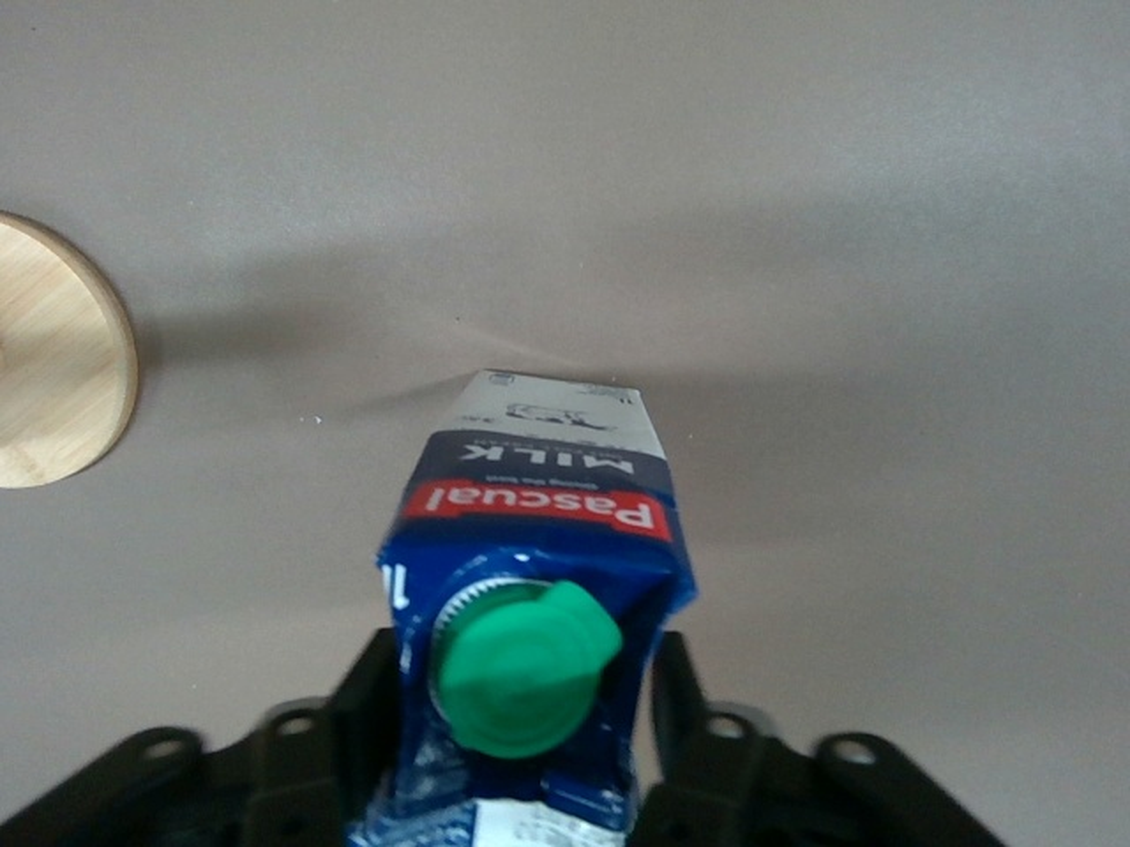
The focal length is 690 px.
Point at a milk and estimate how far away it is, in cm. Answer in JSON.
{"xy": [539, 477], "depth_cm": 16.3}
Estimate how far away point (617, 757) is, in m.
0.133
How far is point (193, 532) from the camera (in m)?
0.332
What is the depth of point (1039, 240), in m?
0.297
